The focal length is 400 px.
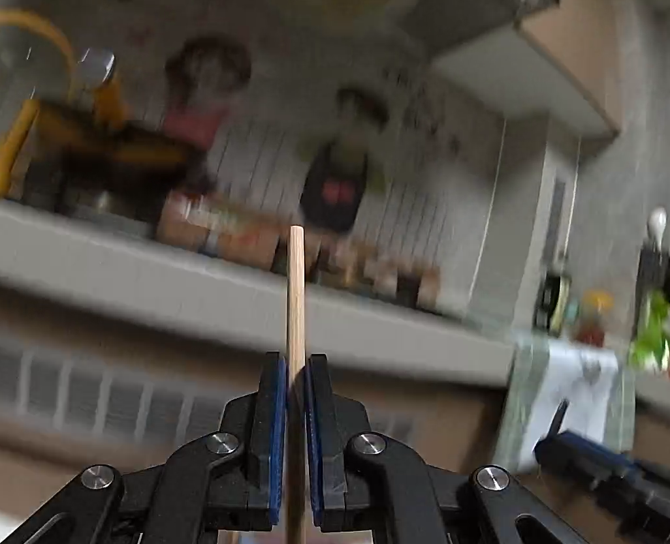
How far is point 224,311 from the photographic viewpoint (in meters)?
0.303

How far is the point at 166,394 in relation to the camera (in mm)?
312

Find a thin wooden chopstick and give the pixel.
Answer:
[294,287]

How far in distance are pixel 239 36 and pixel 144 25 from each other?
0.753ft

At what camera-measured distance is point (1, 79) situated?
1.475ft

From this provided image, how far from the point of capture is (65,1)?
0.611 meters

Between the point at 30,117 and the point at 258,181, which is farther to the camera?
the point at 258,181

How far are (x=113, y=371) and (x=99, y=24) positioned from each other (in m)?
0.818

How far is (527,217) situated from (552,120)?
322mm

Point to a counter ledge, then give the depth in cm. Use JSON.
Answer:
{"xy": [95, 255], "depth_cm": 25.4}

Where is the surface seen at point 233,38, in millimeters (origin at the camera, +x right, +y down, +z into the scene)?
(-226, -546, 805)

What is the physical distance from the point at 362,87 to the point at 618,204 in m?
0.818

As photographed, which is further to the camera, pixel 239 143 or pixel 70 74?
pixel 239 143

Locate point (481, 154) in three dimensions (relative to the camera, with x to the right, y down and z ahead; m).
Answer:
(0.462, -0.357, 1.156)

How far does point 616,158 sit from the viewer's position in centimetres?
97.7

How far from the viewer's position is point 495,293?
43.70 inches

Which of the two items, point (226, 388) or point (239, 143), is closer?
point (226, 388)

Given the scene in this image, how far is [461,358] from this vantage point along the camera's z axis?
0.420 metres

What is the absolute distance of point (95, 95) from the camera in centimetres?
28.6
